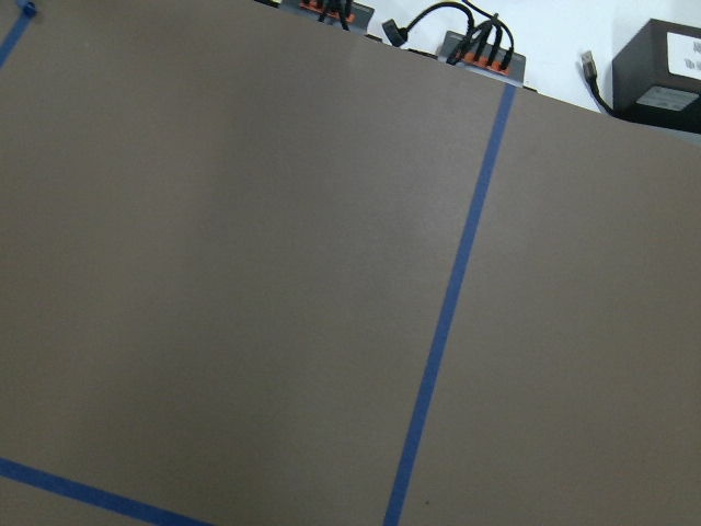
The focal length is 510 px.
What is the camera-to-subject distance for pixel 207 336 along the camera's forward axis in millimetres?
361

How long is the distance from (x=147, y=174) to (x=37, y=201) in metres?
0.080

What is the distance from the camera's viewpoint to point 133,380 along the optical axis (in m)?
0.349

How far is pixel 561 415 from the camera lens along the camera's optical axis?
0.370m

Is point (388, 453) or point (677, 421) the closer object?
point (388, 453)

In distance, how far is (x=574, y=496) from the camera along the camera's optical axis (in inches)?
14.03

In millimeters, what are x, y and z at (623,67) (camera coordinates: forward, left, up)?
(552, -297, 212)

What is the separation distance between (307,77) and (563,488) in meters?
0.371

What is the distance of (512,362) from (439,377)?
0.057 meters

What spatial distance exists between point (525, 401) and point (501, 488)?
2.46 inches

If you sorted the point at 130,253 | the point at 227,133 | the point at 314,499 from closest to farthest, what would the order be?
the point at 314,499 → the point at 130,253 → the point at 227,133

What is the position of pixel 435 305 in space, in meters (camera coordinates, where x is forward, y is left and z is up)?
(0.383, -0.063, -0.033)

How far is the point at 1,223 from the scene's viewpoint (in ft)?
1.209

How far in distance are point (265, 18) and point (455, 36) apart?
21.6cm

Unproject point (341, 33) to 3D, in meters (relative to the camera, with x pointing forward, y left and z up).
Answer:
(0.437, 0.009, 0.197)

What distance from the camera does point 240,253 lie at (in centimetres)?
37.9

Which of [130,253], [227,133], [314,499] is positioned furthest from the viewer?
[227,133]

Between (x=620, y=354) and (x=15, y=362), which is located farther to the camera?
(x=620, y=354)

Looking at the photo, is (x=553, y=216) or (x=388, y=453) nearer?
(x=388, y=453)

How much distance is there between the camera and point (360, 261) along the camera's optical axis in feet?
1.268

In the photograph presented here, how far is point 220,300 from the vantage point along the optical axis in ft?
1.210

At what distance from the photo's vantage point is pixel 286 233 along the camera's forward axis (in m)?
0.386

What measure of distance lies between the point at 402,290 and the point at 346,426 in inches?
4.19
